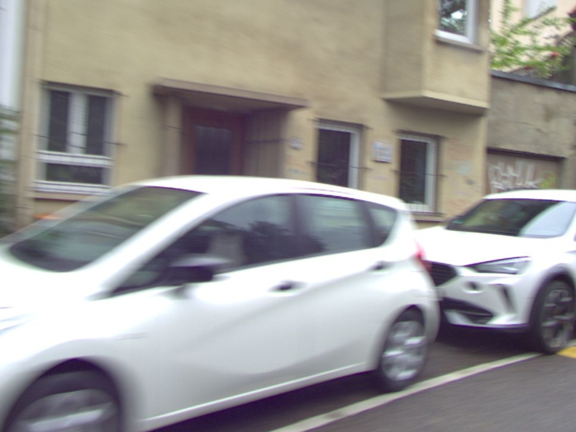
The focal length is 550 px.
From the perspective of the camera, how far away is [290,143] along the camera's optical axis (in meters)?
8.20

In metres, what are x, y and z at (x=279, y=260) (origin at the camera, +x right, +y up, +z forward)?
(-0.09, -0.38, 5.06)

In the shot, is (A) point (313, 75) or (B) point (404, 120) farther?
(B) point (404, 120)

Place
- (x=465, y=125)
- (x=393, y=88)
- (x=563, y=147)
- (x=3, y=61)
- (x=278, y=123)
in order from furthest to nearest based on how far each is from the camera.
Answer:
(x=563, y=147) > (x=465, y=125) > (x=393, y=88) > (x=278, y=123) > (x=3, y=61)

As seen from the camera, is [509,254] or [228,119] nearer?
[509,254]

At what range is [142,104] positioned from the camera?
7.47m

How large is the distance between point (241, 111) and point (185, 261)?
4.40 m

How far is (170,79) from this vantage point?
703cm

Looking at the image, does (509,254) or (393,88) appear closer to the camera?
(509,254)

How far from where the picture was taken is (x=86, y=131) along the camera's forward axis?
288 inches

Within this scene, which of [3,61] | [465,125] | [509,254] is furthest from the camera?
[465,125]

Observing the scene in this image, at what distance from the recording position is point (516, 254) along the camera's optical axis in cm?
534

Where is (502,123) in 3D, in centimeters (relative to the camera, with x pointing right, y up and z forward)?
(423, 178, 1143)

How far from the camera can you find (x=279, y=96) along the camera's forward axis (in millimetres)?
7763

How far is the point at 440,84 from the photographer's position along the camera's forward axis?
30.6ft

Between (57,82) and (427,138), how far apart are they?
634 cm

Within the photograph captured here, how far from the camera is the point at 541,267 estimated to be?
531cm

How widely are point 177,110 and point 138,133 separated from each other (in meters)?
0.65

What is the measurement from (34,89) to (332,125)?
15.2 ft

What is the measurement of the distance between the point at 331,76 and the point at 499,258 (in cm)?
454

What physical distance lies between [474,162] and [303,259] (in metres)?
6.95

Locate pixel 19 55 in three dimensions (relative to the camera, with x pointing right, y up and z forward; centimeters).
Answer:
(-337, 192, 659)

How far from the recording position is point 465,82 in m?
9.59
